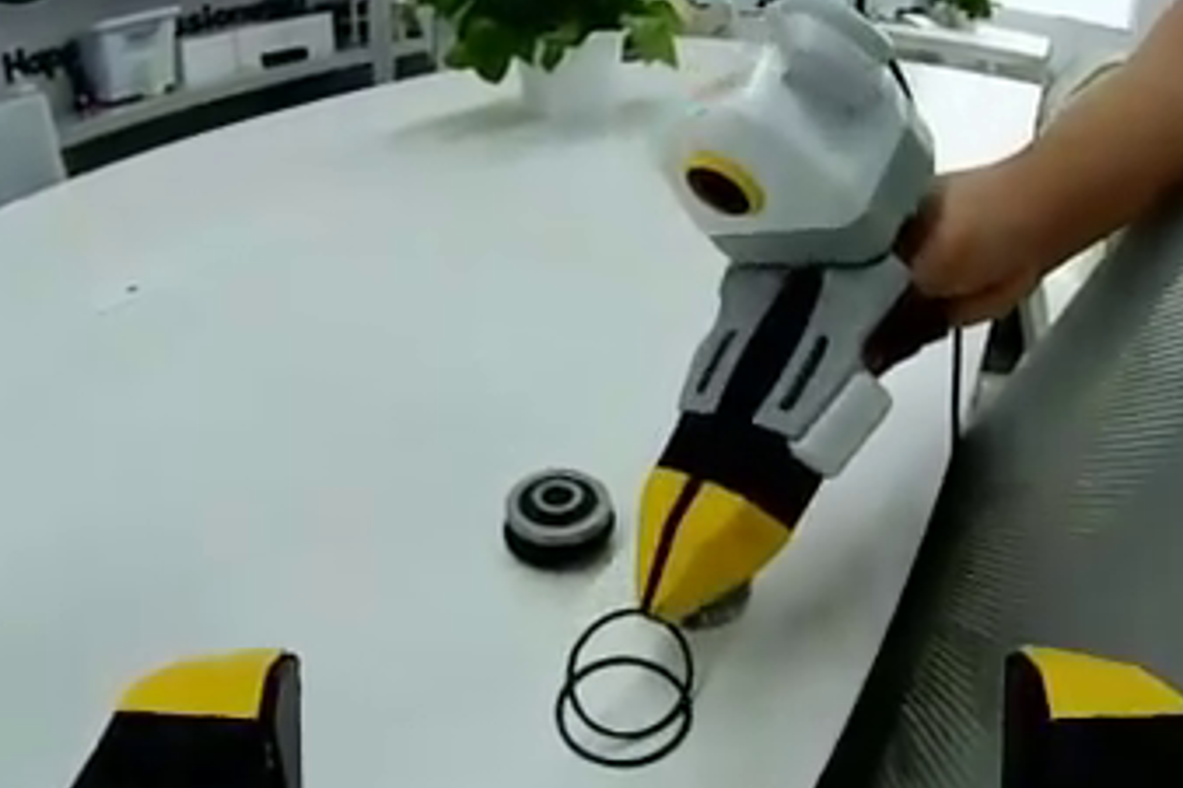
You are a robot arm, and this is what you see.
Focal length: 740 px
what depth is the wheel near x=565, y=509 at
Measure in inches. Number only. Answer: 10.9
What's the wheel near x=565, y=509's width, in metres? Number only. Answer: 0.042
